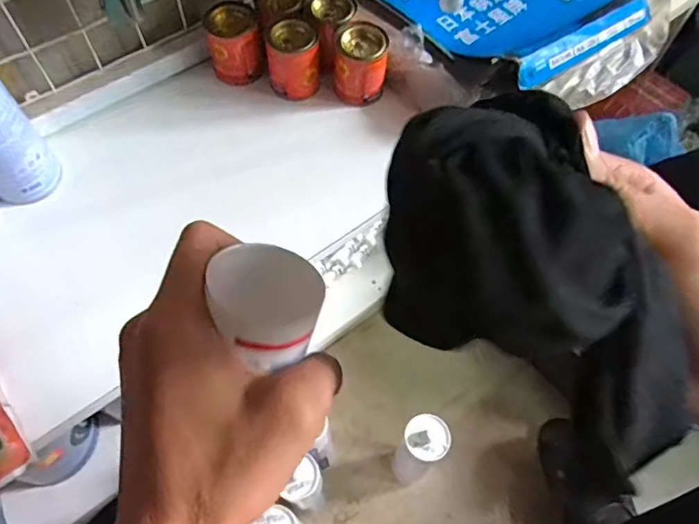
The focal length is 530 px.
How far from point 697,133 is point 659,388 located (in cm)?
83.3

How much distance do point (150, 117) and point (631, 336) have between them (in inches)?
22.01

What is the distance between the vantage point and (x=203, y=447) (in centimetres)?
19.5

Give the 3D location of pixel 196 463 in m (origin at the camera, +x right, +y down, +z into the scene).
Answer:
(-0.056, 0.074, 0.194)

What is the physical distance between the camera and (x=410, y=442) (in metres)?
0.56

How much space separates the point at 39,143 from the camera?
491 millimetres

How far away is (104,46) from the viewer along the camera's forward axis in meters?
0.55

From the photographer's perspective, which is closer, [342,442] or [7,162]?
[7,162]

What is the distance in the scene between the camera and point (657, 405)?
19.0 cm

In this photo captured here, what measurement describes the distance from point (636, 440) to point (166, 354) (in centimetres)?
17.6

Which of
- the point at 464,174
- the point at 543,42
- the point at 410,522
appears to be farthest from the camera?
the point at 410,522

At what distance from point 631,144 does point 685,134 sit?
27.8 cm

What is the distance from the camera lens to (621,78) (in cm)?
63.0

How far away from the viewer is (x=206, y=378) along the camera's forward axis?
199mm

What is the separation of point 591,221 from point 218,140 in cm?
56.1

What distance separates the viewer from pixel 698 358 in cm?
20.6

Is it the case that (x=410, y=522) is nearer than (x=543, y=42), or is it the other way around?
(x=543, y=42)

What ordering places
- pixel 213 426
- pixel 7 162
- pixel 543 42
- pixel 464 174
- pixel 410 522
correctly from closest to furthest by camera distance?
pixel 464 174 → pixel 213 426 → pixel 7 162 → pixel 543 42 → pixel 410 522

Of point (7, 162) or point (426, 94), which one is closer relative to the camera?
point (7, 162)

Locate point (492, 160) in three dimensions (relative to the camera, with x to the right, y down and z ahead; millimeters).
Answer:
(37, -26, 138)

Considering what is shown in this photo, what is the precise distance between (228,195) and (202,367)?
0.51 metres

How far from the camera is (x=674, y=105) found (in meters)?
0.81

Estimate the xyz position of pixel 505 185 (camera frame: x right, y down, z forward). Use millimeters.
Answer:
(39, -19, 133)
